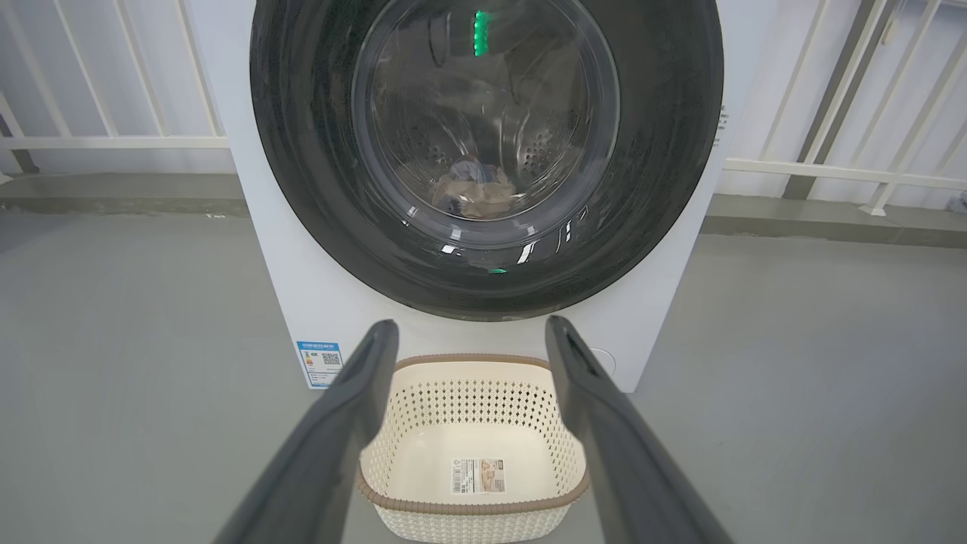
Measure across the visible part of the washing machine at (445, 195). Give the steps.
Actual size ≈ 55.7 cm
Endpoints: (245, 195), (711, 195)
Size in pixels = 711 − 245 = 466 px
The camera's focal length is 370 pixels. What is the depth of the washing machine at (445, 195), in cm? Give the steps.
Distance = focal length × actual size ÷ size in pixels = 370 × 55.7 ÷ 466 = 44.2 cm
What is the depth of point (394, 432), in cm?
54.1
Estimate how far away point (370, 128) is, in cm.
41.1
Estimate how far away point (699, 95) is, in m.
0.33
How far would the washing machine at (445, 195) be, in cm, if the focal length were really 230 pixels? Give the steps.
Distance = focal length × actual size ÷ size in pixels = 230 × 55.7 ÷ 466 = 27.5 cm
